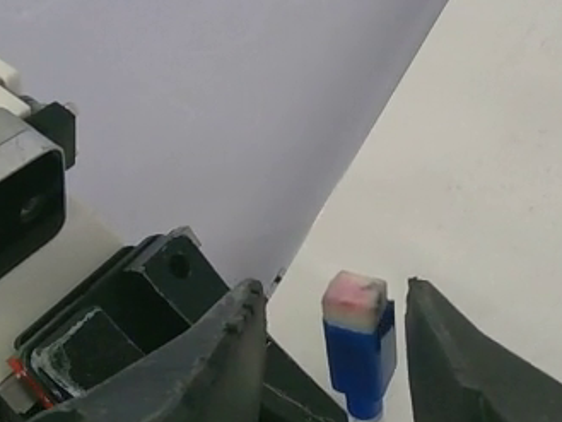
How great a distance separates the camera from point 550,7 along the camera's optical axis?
23.78 inches

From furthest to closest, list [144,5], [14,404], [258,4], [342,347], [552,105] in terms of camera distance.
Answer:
[258,4] > [144,5] > [552,105] > [14,404] > [342,347]

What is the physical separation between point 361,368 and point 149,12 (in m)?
0.61

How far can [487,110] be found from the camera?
0.61 metres

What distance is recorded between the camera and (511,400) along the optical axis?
7.9 cm

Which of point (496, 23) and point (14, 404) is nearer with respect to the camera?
point (14, 404)

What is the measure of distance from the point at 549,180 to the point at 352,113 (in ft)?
1.11

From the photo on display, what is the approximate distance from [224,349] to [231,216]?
0.69 m

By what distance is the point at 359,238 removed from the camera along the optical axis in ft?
2.23

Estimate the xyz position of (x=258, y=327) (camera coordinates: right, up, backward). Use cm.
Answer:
(-0.4, -2.3, -13.1)

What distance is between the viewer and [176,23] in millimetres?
698

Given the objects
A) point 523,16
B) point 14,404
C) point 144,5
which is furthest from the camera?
point 144,5

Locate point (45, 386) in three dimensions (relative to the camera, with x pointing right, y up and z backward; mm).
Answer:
(-65, -49, -190)

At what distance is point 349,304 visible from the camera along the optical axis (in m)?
0.13

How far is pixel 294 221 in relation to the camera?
32.80 inches

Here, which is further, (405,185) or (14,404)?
(405,185)

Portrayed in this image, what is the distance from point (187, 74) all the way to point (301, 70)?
0.14 metres

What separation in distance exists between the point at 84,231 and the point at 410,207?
1.506 ft

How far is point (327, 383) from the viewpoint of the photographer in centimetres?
62.2

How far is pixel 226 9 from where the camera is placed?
71.4 centimetres

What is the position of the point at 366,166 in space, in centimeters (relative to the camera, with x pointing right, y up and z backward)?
(9.4, 4.8, -72.3)

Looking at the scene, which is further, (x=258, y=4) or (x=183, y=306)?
(x=258, y=4)

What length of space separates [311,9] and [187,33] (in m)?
0.15
